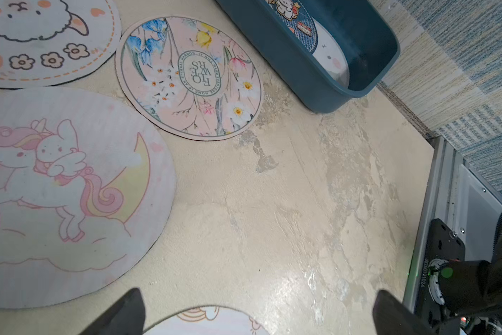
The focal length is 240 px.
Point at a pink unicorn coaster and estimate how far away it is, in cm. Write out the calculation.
Location: (57, 179)
Edges: (55, 87), (55, 303)
Size in the image = 303 − 87 = 216 px
Real size ≈ 17.3 cm
Depth = focal length × real size / size in the image = 240 × 17.3 / 216 = 19.2 cm
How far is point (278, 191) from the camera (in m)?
0.29
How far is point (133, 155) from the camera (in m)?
0.23
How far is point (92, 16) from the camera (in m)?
0.26
